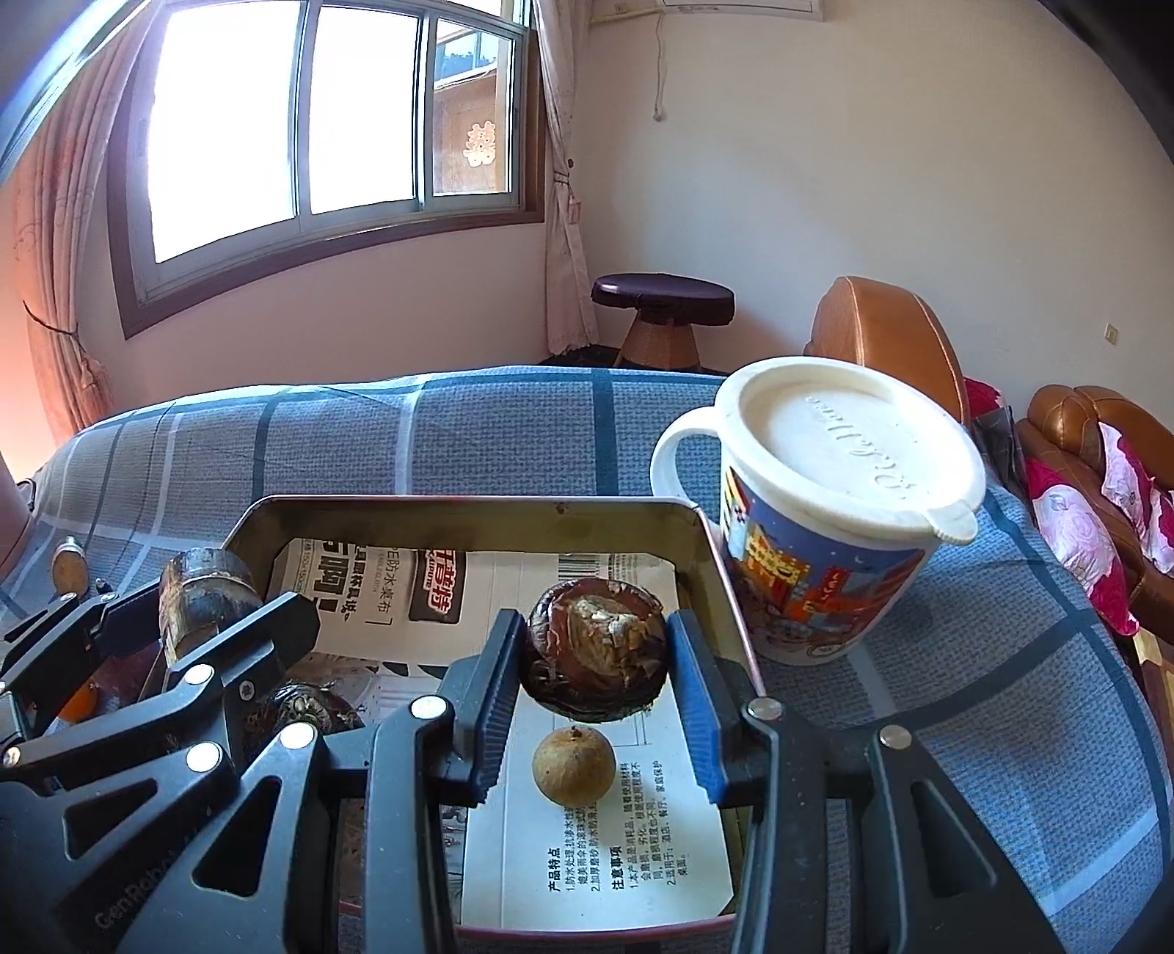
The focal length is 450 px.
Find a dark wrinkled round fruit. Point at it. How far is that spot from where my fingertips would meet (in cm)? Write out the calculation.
Where the fingertips would meet: at (595, 629), depth ≈ 12.9 cm
Dark wrinkled round fruit: at (596, 646), depth ≈ 10.3 cm
Ahead = object depth - fingertip depth = 10.3 - 12.9 = -2.6 cm
Right of the fingertips ≈ 0.0 cm
Down from the fingertips ≈ -0.3 cm
Straight-line distance = √(ahead² + right² + down²) = √((-2.6)² + 0.0² + (-0.3)²) = 2.6 cm
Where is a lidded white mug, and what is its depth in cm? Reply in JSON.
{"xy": [837, 514], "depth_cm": 10.4}
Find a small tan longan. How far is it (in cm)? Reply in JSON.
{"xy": [573, 764], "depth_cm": 11.4}
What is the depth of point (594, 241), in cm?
210.8
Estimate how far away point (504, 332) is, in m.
1.934
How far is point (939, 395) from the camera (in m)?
0.717
